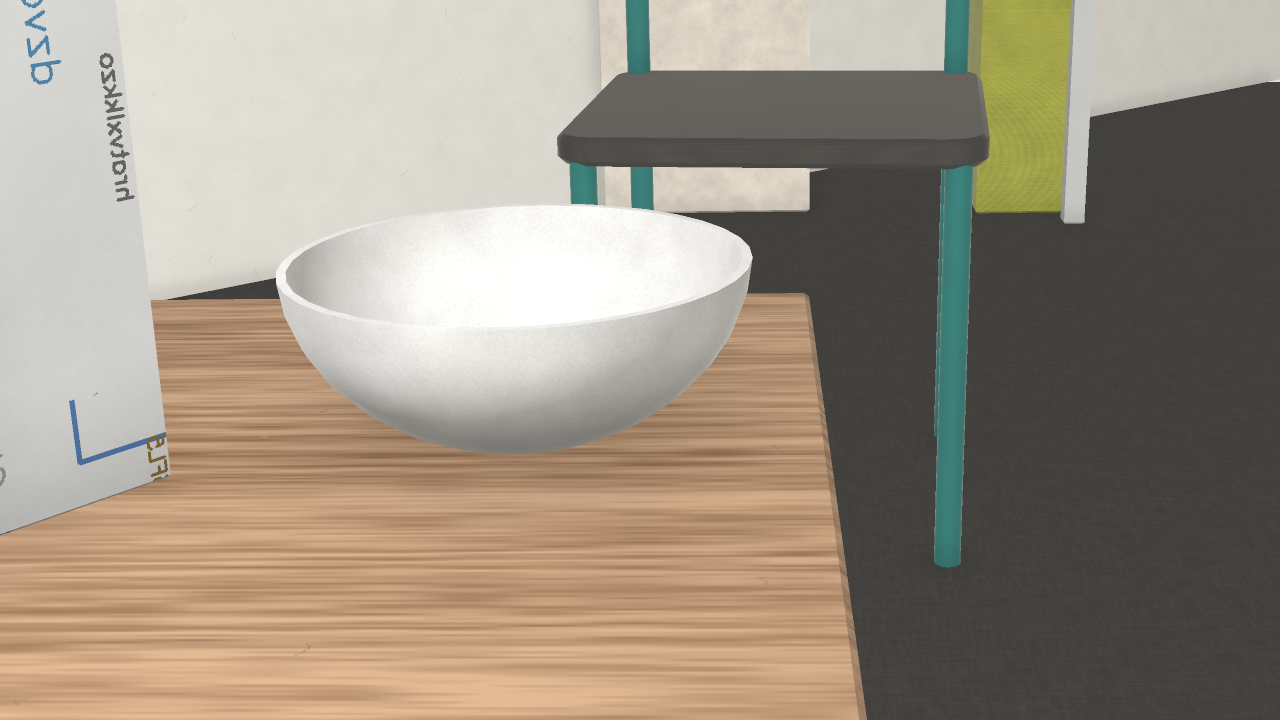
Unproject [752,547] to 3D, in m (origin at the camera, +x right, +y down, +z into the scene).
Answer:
(0.030, 0.050, 0.479)

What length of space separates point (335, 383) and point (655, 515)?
10.6 cm

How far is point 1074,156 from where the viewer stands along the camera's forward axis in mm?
3230

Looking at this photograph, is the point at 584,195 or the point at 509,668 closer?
the point at 509,668

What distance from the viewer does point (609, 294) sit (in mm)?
621

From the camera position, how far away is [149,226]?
2.913 m

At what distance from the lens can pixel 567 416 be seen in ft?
1.687

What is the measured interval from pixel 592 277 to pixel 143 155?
94.55 inches

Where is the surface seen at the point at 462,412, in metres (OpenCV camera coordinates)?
(-0.050, 0.015, 0.511)

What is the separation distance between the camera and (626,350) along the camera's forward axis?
1.655ft

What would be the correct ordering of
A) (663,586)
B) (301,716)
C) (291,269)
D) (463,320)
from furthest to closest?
1. (463,320)
2. (291,269)
3. (663,586)
4. (301,716)

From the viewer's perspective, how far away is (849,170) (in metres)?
3.742

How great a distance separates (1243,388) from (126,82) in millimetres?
1735

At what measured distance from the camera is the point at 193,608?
0.453 metres

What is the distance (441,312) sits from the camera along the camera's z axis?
0.618 meters

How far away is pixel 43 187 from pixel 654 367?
0.573ft

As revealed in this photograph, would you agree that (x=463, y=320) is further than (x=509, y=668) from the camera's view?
Yes
